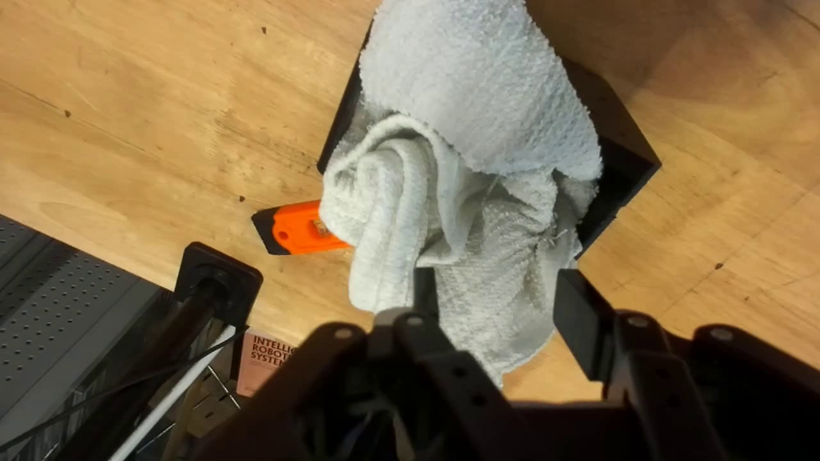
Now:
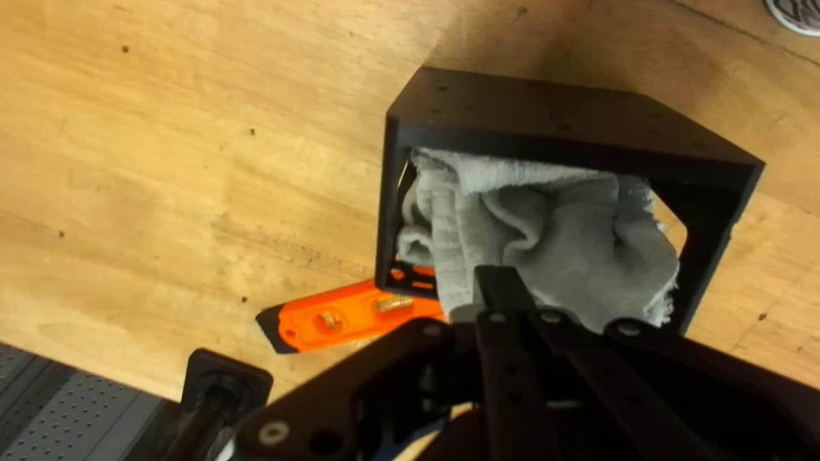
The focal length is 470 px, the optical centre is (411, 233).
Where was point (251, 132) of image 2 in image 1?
[262, 30]
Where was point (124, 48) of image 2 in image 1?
out of view
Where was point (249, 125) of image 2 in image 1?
[261, 22]
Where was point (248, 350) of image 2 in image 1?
[241, 248]
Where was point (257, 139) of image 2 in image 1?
[268, 38]
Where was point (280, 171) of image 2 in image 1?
[287, 74]
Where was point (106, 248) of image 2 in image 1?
[111, 133]
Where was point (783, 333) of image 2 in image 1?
[734, 283]
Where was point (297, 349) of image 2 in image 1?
[289, 251]
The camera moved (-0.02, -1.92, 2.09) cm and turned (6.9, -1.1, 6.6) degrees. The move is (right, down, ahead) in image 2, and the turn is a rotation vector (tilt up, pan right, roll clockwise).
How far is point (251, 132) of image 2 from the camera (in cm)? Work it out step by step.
In image 1: (262, 30)
Lens distortion: small
With the camera's turn undone = (262, 30) rotated by (-6.9, 1.1, -6.6) degrees = (260, 112)
Shift in y = 112 − 132 = -20 px
Pixels from centre = 112 − 233 = -121 px
Depth = (focal length × move down − pixels from centre × move ahead) ÷ shift = (470 × (-1.92) − (-121) × 2.09) ÷ (-20) = (-902.4 − (-252.89)) ÷ (-20) = -649.51 ÷ (-20) = 32.5 cm
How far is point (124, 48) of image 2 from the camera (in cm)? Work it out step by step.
In image 1: out of view, so can't triangulate
Depth by eye ≈ 30.4 cm
